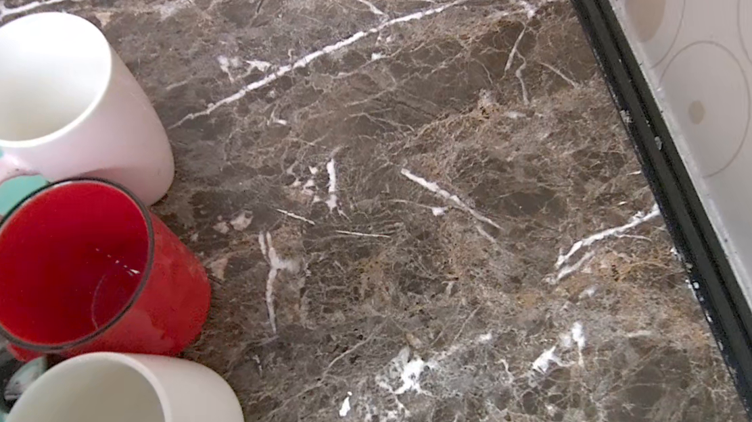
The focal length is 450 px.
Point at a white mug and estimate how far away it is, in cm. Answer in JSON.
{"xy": [56, 104], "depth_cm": 28.2}
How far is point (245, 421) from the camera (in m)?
0.29
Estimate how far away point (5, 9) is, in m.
0.39
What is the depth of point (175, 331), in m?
0.27
